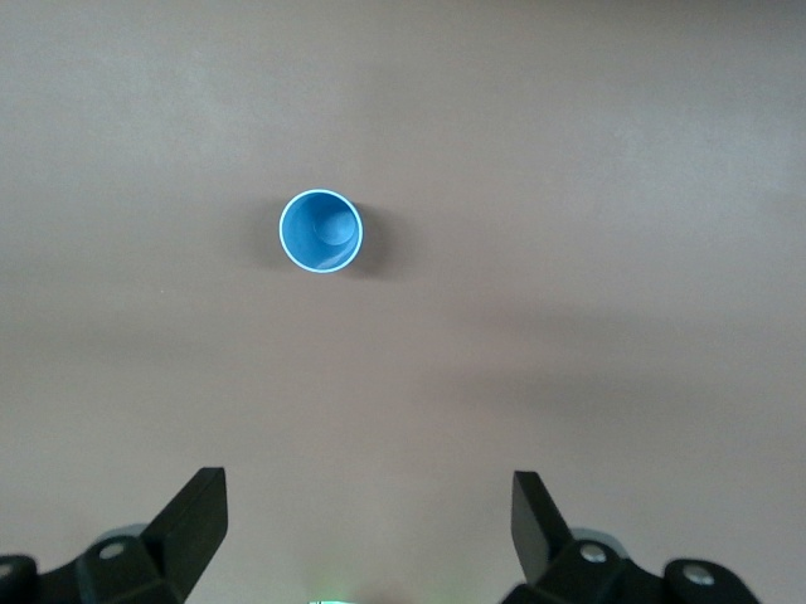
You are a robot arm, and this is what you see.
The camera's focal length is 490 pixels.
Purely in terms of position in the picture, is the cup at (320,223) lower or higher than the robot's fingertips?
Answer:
higher
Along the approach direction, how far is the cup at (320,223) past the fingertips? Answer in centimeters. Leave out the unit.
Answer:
41.1
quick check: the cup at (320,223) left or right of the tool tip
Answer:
left
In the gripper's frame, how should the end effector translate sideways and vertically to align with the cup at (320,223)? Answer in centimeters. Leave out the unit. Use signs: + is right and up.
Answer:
-8.4, 10.5
